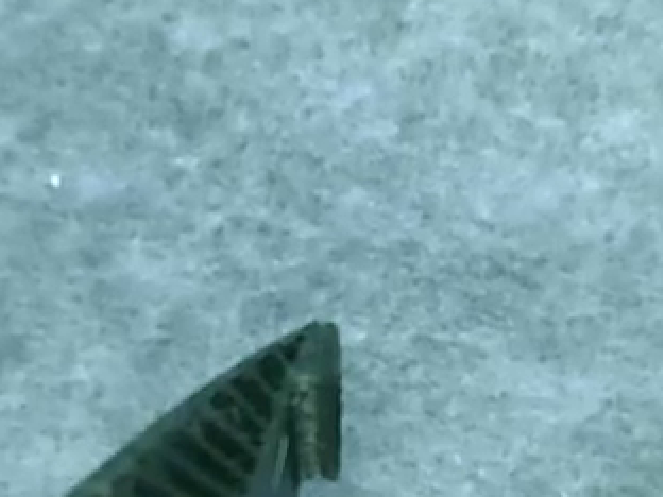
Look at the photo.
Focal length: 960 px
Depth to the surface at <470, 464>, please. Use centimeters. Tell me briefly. Roughly 13.1 cm.
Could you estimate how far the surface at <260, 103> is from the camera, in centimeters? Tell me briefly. 12.2 cm, roughly.
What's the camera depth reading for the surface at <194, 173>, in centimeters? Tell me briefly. About 12.5 cm.
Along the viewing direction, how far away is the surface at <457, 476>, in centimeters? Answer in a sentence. That's 13.1 cm.
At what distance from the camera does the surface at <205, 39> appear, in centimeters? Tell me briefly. Looks like 12.1 cm.
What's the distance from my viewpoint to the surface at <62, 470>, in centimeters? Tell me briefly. Roughly 13.4 cm from the viewpoint.
